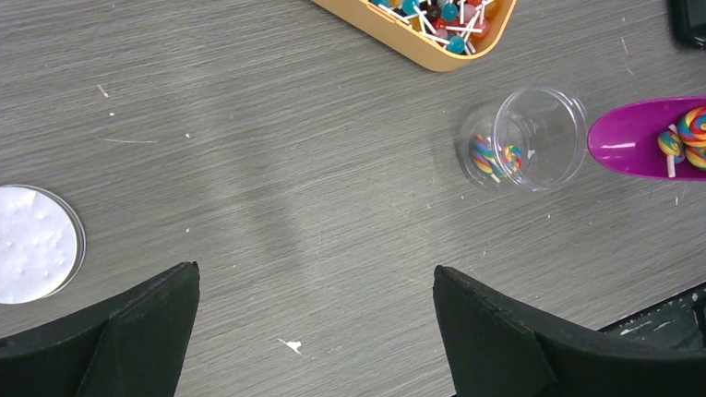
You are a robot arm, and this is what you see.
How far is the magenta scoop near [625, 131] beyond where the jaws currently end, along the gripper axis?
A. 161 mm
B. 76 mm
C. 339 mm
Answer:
A
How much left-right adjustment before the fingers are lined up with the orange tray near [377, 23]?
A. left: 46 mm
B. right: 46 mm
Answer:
B
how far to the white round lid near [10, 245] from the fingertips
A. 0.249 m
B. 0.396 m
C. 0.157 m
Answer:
A
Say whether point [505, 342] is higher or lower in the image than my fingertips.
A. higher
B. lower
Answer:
B
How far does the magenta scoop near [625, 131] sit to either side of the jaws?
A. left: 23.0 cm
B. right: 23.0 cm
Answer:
B
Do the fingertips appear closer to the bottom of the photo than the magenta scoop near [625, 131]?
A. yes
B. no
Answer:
A
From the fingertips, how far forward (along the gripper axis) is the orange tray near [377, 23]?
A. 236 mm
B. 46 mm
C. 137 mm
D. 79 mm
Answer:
A
